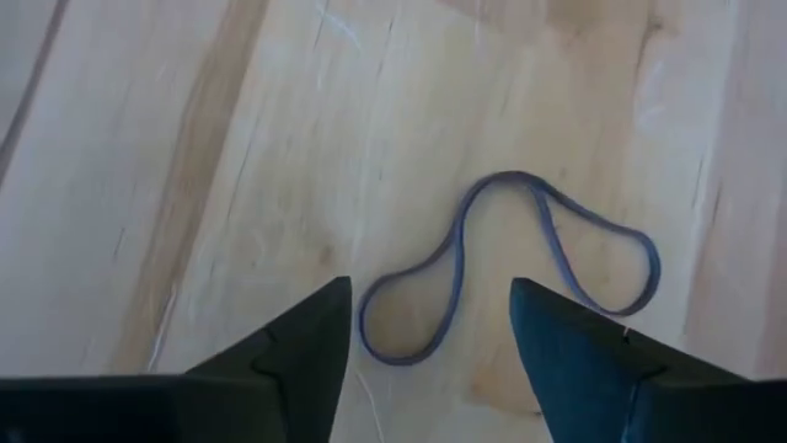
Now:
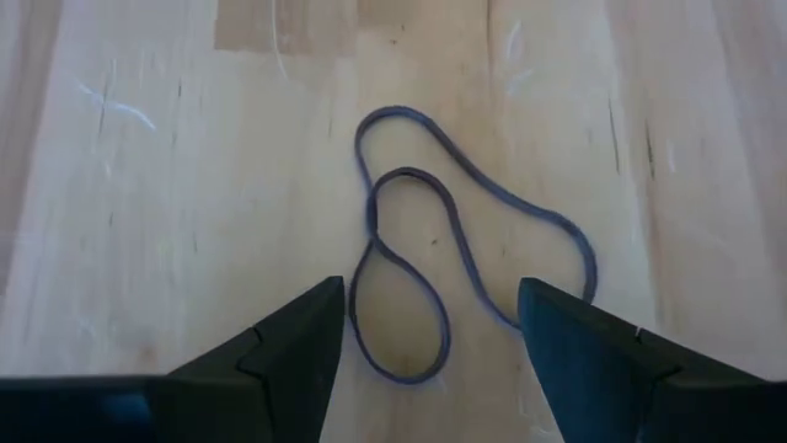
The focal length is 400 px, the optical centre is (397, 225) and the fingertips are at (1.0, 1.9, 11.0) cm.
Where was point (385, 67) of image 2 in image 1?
[556, 65]
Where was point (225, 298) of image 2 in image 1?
[396, 226]
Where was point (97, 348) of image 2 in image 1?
[287, 241]
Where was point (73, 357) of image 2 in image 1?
[267, 243]
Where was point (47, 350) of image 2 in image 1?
[245, 230]
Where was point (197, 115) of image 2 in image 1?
[403, 53]
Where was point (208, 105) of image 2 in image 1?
[414, 48]
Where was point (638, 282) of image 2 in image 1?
[678, 301]
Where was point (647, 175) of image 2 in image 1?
[710, 220]
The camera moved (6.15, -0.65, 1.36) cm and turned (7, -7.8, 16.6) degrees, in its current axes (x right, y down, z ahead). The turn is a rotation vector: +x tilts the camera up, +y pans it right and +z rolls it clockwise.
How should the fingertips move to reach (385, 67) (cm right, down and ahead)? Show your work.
Match in image 1: (556, 65)
Lens distortion: small
With the camera's turn undone = (556, 65) rotated by (-7, 7.8, -16.6) degrees = (565, 65)
Parallax in x = 565 - 385 = 180 px
Pixels from centre = 565 - 397 = 168 px
Depth = (focal length * move right - pixels from centre * move ahead) / parallax = (400 * 6.15 - 168 * 1.36) / 180 = (2460 - 228.48) / 180 = 2231.52 / 180 = 12.4 cm
Right of the camera = (x - centre x) * depth / focal length = (385 - 397) * 12.4 / 400 = -0.4 cm
Down from the camera = (y - centre y) * depth / focal length = (67 - 225) * 12.4 / 400 = -4.9 cm
Offset = (right, down, depth) - fingertips = (-0.4, -4.9, 12.4) - (1.0, 1.9, 11.0) = (-1.4, -6.8, 1.4) cm
Would closing now pinch that exact spot? no
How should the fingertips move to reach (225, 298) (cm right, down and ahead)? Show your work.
Match in image 1: (396, 226)
Lens distortion: small
With the camera's turn undone = (396, 226) rotated by (-7, 7.8, -16.6) degrees = (458, 267)
Parallax in x = 458 - 225 = 233 px
Pixels from centre = 458 - 397 = 61 px
Depth = (focal length * move right - pixels from centre * move ahead) / parallax = (400 * 6.15 - 61 * 1.36) / 233 = (2460 - 82.96) / 233 = 2377.04 / 233 = 10.2 cm
Right of the camera = (x - centre x) * depth / focal length = (225 - 397) * 10.2 / 400 = -4.4 cm
Down from the camera = (y - centre y) * depth / focal length = (298 - 225) * 10.2 / 400 = 1.9 cm
Offset = (right, down, depth) - fingertips = (-4.4, 1.9, 10.2) - (1.0, 1.9, 11.0) = (-5.4, 0.0, -0.8) cm
Would closing now pinch that exact spot? no
